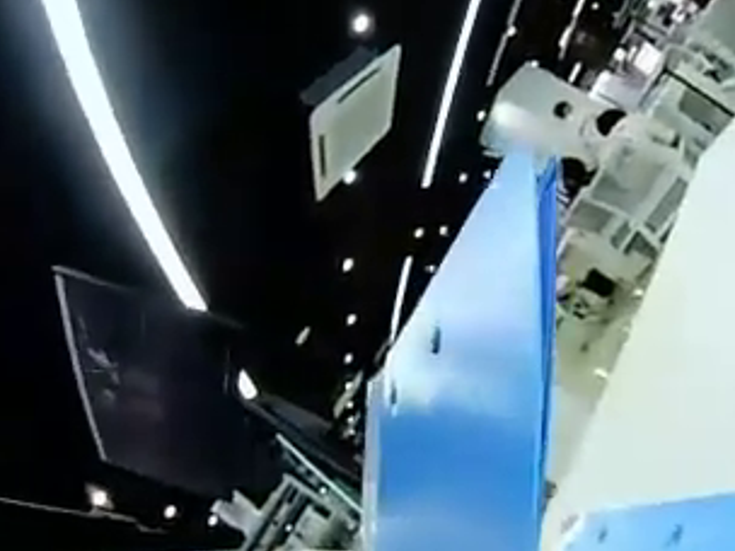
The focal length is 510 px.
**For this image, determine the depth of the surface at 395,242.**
roughly 5.32m

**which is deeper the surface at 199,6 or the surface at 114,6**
the surface at 199,6

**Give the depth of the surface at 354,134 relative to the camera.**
roughly 3.90m

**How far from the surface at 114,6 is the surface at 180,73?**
roughly 0.63m

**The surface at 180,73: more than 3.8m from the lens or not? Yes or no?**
no

